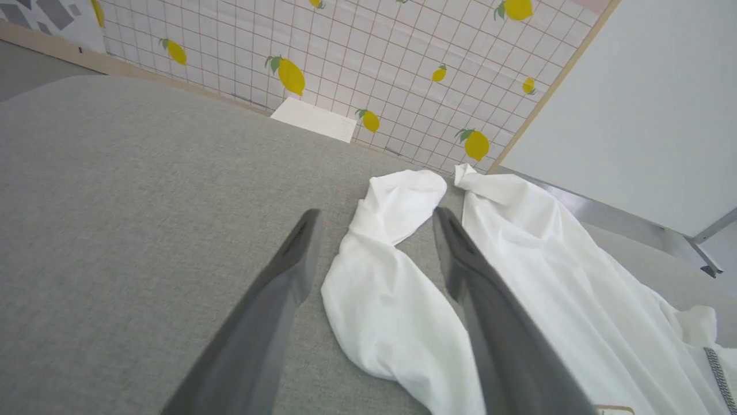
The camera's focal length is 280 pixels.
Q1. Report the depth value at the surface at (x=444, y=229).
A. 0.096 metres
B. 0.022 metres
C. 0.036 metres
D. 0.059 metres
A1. A

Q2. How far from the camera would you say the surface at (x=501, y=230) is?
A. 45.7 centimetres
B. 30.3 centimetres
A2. B

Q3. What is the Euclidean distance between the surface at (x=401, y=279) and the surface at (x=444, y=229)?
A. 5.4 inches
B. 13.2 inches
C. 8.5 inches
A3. A

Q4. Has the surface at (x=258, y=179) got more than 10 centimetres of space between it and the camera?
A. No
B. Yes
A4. B

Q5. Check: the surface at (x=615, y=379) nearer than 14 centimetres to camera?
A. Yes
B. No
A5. B

